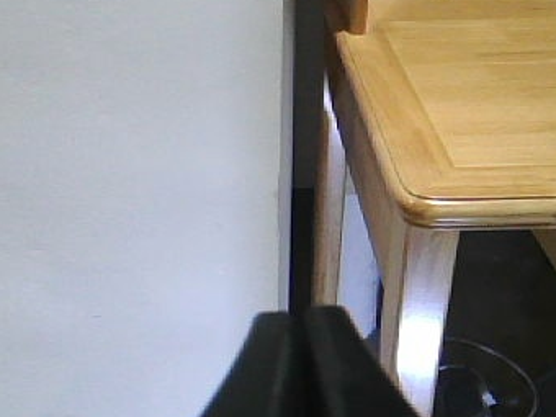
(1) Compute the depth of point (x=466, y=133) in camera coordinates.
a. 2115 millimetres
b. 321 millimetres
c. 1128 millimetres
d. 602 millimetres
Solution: d. 602 millimetres
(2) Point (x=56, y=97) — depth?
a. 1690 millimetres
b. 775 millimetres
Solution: b. 775 millimetres
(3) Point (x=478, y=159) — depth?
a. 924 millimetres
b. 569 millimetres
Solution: b. 569 millimetres
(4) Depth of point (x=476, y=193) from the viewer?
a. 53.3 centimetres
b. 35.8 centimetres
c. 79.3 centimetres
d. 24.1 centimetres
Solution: a. 53.3 centimetres
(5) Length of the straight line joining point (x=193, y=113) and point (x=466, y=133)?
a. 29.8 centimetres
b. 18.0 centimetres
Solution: a. 29.8 centimetres
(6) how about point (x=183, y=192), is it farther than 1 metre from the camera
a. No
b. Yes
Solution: a. No
